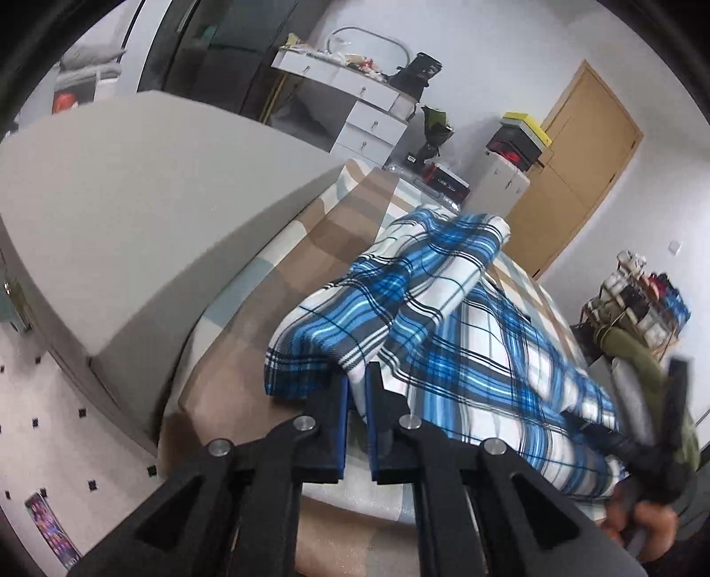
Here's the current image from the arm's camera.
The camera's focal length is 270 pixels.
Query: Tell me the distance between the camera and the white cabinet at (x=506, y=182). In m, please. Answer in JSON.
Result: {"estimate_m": 1.29}
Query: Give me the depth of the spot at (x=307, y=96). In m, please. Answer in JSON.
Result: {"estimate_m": 1.36}
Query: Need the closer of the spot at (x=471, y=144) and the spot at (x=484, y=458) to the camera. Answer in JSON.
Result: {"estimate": "spot at (x=484, y=458)"}
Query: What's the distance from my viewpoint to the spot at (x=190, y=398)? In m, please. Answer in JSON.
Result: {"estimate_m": 0.10}
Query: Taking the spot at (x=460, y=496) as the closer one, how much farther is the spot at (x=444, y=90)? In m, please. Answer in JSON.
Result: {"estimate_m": 1.32}
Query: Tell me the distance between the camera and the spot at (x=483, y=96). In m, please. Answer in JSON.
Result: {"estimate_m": 1.34}
